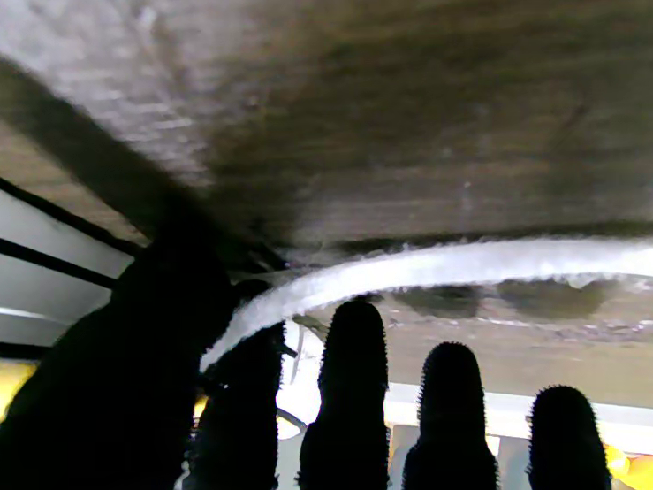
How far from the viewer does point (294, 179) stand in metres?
0.075

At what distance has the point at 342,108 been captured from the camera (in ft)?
0.187

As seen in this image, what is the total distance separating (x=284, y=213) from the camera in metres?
0.088

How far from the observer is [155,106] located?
0.062 metres

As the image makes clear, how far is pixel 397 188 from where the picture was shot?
73mm

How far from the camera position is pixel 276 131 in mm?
63

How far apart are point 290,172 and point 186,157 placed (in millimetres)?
16

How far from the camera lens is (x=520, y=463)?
386mm

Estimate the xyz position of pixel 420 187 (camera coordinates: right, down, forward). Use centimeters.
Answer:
(1.4, -0.8, 7.2)

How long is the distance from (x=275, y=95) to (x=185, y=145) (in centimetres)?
2.0

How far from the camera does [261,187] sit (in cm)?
8.0

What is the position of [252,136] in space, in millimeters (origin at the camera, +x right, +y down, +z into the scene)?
(-10, -14, 65)

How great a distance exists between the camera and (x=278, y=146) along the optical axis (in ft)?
0.220

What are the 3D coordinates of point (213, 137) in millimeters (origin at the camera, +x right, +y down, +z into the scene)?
(-15, -14, 67)
